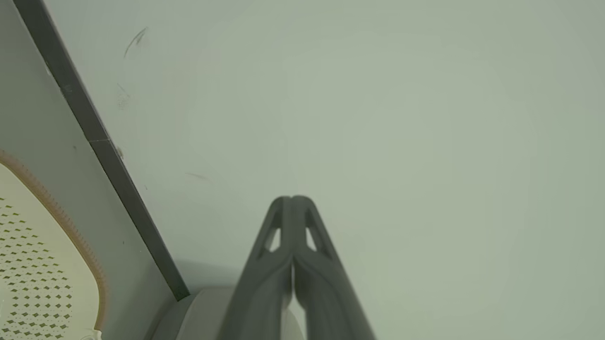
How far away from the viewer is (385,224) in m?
0.622

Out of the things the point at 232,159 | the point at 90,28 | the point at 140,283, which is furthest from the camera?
the point at 140,283

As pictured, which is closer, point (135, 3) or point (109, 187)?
point (135, 3)

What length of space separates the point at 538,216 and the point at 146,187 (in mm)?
697

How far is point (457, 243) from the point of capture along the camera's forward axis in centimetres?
63.3

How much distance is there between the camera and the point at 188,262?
0.798 metres

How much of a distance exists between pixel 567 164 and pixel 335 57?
1.206 feet

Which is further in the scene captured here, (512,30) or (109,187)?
(109,187)

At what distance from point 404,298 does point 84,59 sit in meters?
0.731

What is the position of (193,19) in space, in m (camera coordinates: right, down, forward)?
(-0.149, -0.206, 0.459)

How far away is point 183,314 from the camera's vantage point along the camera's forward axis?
2.237 ft

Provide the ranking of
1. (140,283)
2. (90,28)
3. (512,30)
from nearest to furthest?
(512,30) → (90,28) → (140,283)

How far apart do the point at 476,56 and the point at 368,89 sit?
0.473 feet

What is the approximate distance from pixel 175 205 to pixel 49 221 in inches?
12.86

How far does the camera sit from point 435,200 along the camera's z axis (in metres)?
0.578

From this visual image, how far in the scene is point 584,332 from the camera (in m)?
0.700

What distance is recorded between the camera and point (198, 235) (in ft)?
2.427

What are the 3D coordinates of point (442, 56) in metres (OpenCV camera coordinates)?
(0.182, -0.147, 0.444)

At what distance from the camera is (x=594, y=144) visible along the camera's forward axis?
0.469m

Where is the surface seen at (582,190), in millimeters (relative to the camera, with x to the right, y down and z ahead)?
(420, 32, 516)

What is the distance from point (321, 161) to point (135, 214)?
0.398 metres

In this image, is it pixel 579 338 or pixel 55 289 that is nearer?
pixel 55 289

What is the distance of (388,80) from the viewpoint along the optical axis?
1.572ft
